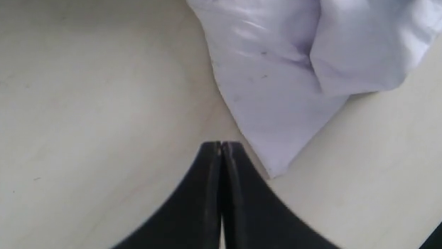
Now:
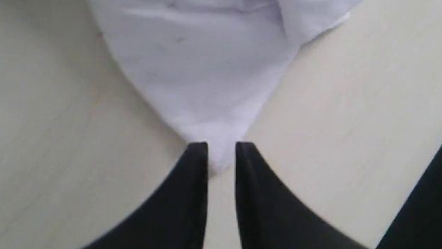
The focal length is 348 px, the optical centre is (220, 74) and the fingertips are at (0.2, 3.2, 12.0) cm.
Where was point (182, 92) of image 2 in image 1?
[256, 114]
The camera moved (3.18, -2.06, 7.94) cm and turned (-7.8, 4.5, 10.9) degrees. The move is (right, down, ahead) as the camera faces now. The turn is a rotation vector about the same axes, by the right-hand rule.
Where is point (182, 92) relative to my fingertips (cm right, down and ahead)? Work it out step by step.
In image 1: (256, 114)
Lens distortion: small
Corrected for the turn = (256, 114) rotated by (7.8, -4.5, -10.9) degrees = (231, 62)
Shift in x = 231 − 182 = 49 px
Pixels from centre = 231 − 220 = 11 px
Depth = (focal length × move right − pixels from centre × move ahead) / shift = (348 × 3.18 − 11 × 7.94) / 49 = (1106.64 − 87.34) / 49 = 1019.3 / 49 = 20.8 cm
Right of the camera = (x − centre x) × depth / focal length = (182 − 220) × 20.8 / 348 = -2.3 cm
Down from the camera = (y − centre y) × depth / focal length = (92 − 74) × 20.8 / 348 = 1.1 cm
Offset = (right, down, depth) − fingertips = (-2.3, 1.1, 20.8) − (0.2, 3.2, 12.0) = (-2.5, -2.1, 8.8) cm
If I closed now, would that point be between the fingertips? no
